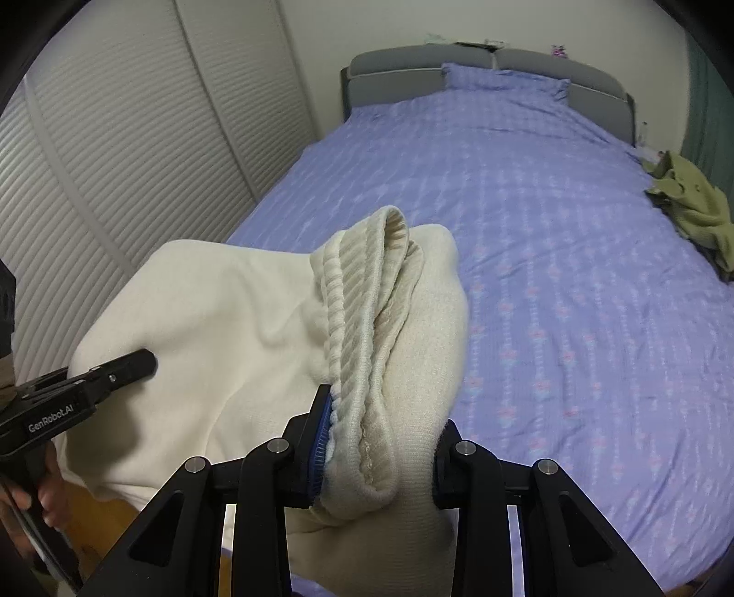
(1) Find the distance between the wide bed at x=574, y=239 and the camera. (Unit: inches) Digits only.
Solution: 19.1
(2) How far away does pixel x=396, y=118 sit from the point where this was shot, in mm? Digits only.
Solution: 1124
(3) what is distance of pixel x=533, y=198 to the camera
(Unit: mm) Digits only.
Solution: 580
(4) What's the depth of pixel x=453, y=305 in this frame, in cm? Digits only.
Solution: 11.9
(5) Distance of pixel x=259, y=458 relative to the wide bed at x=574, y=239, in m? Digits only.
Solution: 0.667
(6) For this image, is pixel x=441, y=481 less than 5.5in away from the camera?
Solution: yes
